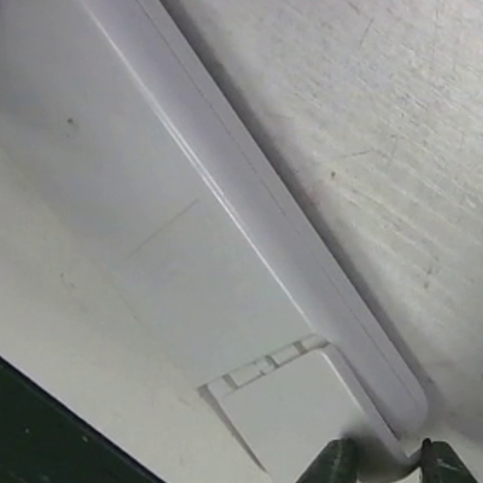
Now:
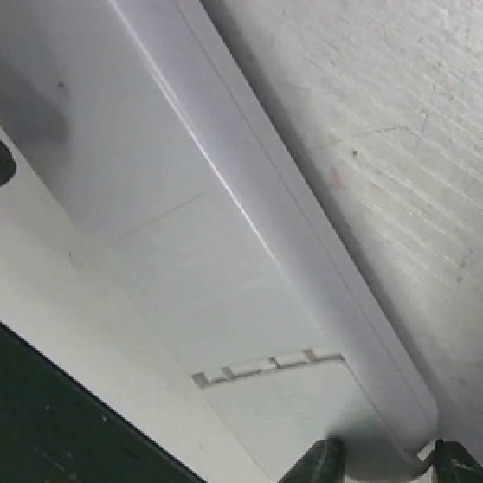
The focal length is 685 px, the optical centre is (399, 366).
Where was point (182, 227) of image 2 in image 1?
[178, 239]
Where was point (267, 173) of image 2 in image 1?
[256, 190]
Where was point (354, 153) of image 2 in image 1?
[332, 174]
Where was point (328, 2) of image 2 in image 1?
[311, 44]
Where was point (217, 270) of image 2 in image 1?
[208, 278]
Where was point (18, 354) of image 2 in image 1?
[0, 376]
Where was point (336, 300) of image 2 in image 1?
[317, 303]
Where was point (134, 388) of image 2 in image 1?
[116, 405]
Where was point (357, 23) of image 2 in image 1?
[336, 61]
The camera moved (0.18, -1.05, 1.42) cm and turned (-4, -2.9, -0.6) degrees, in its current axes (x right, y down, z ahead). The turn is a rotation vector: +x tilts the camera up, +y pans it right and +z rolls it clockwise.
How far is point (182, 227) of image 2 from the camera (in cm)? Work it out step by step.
In image 1: (178, 239)
Lens distortion: small
Without the rotation = (178, 239) rotated by (4, 2.9, 0.6) degrees = (214, 189)
Disparity in y = 189 - 227 = -38 px
Pixels from centre = 189 - 366 = -177 px
Depth = (focal length * move down - pixels from centre * move ahead) / disparity = (685 * (-1.05) - (-177) * 1.42) / (-38) = (-719.25 - (-251.34)) / (-38) = -467.91 / (-38) = 12.3 cm
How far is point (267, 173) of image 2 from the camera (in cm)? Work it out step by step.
In image 1: (256, 190)
Lens distortion: small
Without the rotation = (256, 190) rotated by (4, 2.9, 0.6) degrees = (291, 139)
Disparity in y = 139 - 173 = -34 px
Pixels from centre = 139 - 366 = -227 px
Depth = (focal length * move down - pixels from centre * move ahead) / disparity = (685 * (-1.05) - (-227) * 1.42) / (-34) = (-719.25 - (-322.34)) / (-34) = -396.91 / (-34) = 11.7 cm
